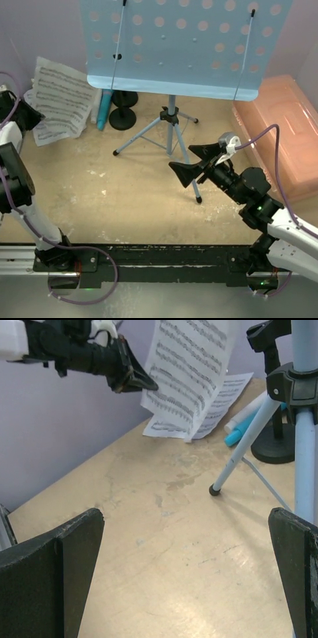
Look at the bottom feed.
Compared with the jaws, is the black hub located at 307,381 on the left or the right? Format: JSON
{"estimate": "right"}
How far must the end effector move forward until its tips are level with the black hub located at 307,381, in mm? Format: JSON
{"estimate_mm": 94}
